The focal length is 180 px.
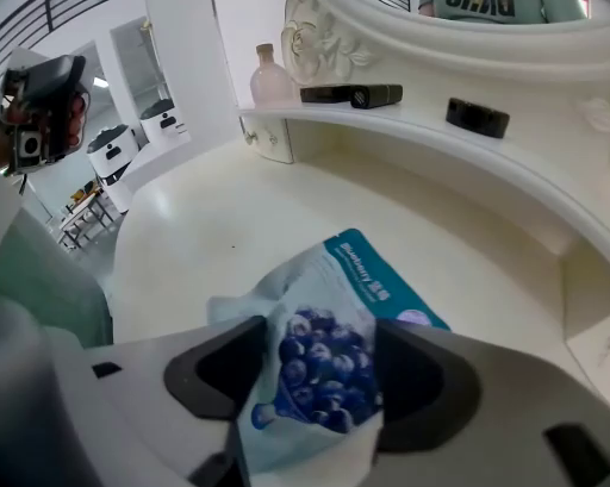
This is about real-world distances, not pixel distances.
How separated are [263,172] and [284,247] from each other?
6.76 inches

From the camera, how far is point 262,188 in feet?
0.792

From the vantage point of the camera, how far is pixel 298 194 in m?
0.218

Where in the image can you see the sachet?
(329, 362)

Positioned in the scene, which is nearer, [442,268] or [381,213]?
[442,268]

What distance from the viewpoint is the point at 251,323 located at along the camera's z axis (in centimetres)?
8.5

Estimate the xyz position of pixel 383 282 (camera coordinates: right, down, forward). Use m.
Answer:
(0.057, 0.029, 0.124)

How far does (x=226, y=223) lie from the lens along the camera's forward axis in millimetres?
202

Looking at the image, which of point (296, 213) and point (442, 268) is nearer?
point (442, 268)

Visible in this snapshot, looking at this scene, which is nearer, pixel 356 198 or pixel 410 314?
pixel 410 314

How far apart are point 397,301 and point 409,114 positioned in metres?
0.149

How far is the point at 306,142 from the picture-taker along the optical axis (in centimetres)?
26.6

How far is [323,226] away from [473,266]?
0.470ft

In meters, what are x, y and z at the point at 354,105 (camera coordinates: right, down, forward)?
(0.044, -0.126, 0.134)

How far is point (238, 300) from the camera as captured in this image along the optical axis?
135 mm

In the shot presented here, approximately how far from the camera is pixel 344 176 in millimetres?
231

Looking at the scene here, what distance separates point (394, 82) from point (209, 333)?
0.990ft

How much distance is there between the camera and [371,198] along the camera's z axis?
19.3cm
